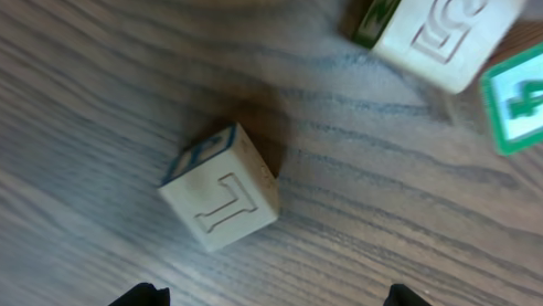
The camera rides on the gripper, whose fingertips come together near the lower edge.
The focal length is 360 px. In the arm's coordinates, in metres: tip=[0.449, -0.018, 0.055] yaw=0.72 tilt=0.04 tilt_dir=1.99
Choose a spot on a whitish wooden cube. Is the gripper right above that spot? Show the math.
Whitish wooden cube: at (219, 189)
Going straight down, the gripper lands at: (259, 236)
Error right in the picture ≈ -0.013 m
Error up in the picture ≈ 0.018 m
Picture right, in the arm's axes = (cos(yaw), sin(yaw)) = (cos(0.72), sin(0.72)) = (0.752, 0.659)
Picture up, in the arm's axes = (-sin(yaw), cos(yaw)) = (-0.659, 0.752)
Move = error right × picture right + error up × picture up = -0.013 × (0.752, 0.659) + 0.018 × (-0.659, 0.752) = (-0.022, 0.005) m
New position = tip + move = (0.449, -0.018) + (-0.022, 0.005) = (0.427, -0.013) m
Distance to move = √((-0.022)² + 0.005²) = 0.023 m
Lined up (within 0.02 m)? 0.023 ≥ 0.02, so no
